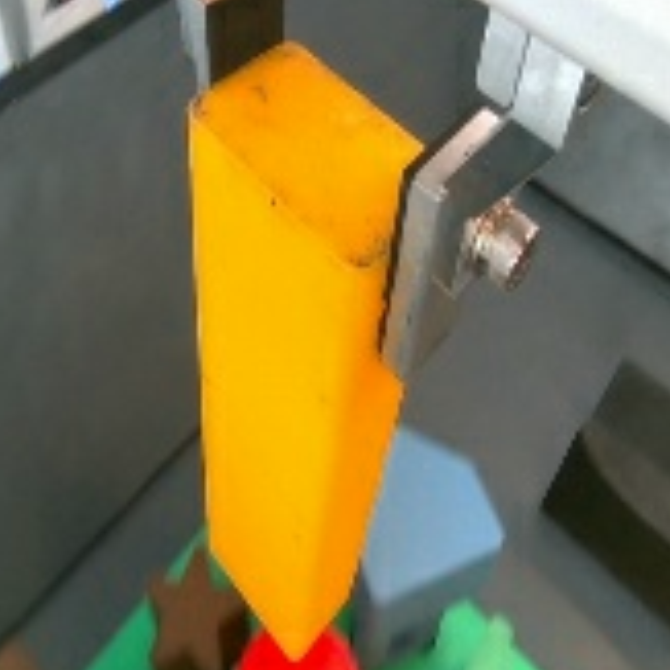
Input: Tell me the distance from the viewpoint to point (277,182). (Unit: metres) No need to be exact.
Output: 0.13 m
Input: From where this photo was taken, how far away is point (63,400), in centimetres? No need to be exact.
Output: 41 cm
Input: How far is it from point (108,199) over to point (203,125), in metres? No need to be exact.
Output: 0.32 m
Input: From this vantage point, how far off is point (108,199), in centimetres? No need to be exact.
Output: 43 cm
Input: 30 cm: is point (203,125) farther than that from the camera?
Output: no
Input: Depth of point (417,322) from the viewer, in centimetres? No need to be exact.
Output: 12 cm
